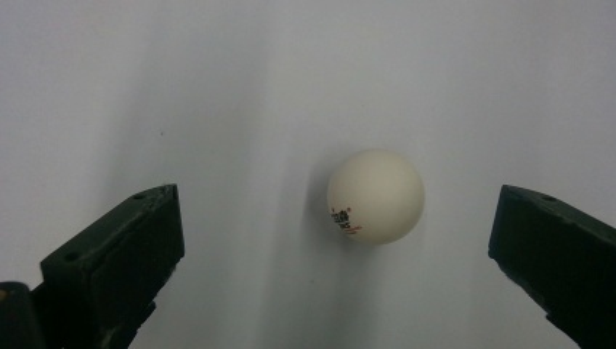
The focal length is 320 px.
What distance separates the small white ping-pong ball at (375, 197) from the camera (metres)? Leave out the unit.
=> 0.12
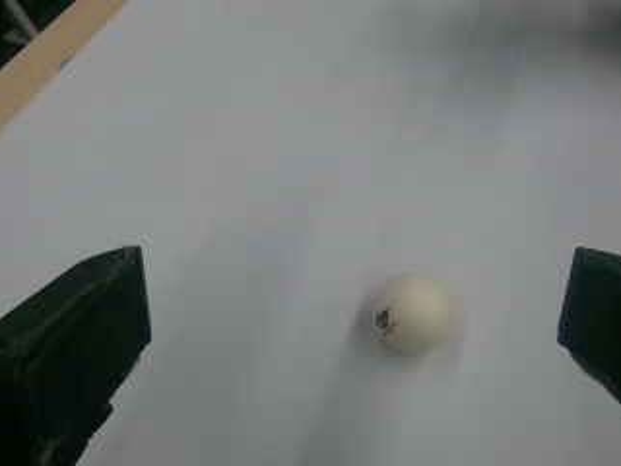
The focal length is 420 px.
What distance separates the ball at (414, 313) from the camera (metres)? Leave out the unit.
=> 0.20
